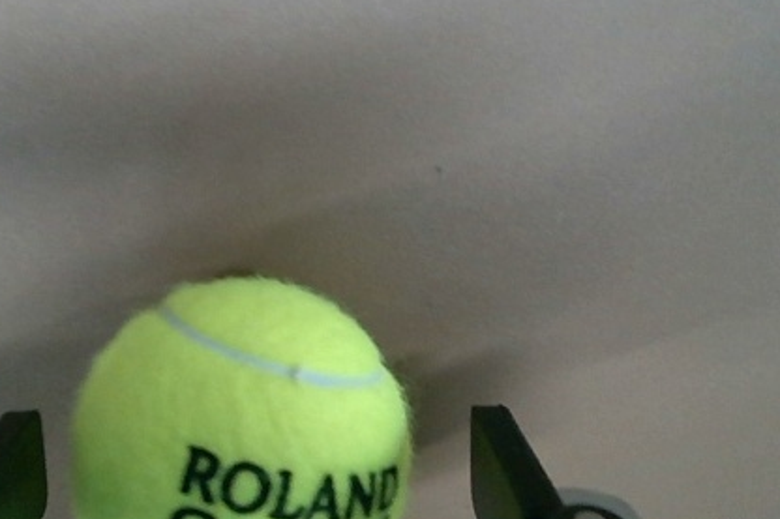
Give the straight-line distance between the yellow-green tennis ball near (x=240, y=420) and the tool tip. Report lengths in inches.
1.5 in.
